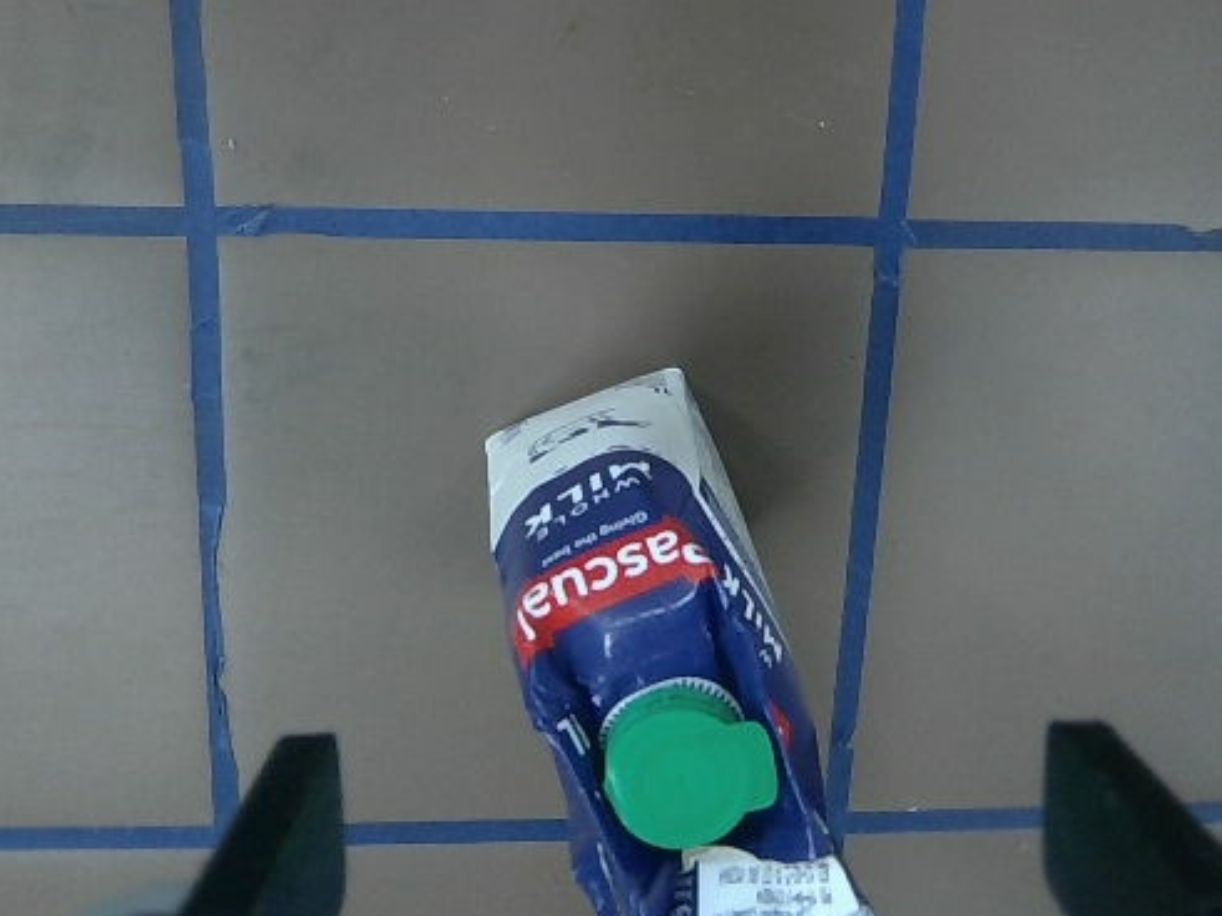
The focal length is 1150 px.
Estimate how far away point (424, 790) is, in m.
0.448
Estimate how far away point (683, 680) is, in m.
0.243
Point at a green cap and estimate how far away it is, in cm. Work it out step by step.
Position in the image: (675, 772)
Edge pixels: (637, 692), (731, 833)
Size in pixels = sqrt((731 - 637)^2 + (833 - 692)^2) = 169 px
Physical size: about 3.4 cm
Depth = focal length * physical size / size in pixels = 1150 * 3.4 / 169 = 23.1 cm
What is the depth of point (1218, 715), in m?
0.464
